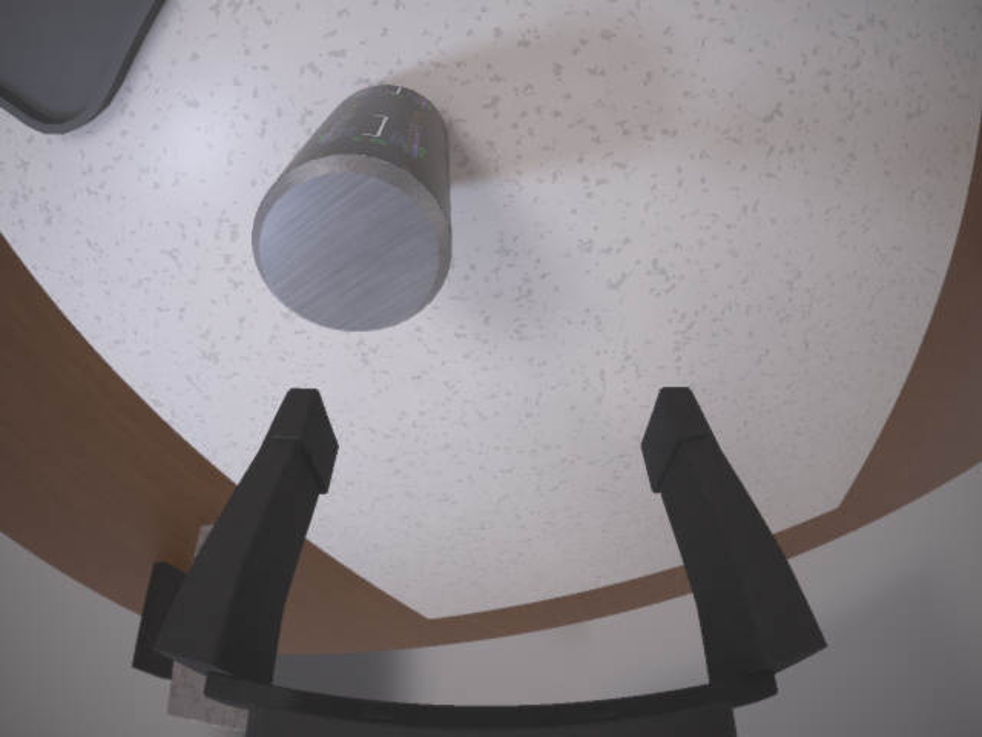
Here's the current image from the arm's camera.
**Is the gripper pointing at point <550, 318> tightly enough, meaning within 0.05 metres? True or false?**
False.

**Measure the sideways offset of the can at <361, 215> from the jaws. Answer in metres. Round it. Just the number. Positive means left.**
0.04

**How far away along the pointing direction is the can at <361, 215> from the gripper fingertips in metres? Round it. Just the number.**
0.04

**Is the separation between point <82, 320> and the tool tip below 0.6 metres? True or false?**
True.

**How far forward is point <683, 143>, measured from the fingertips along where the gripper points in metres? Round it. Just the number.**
0.18

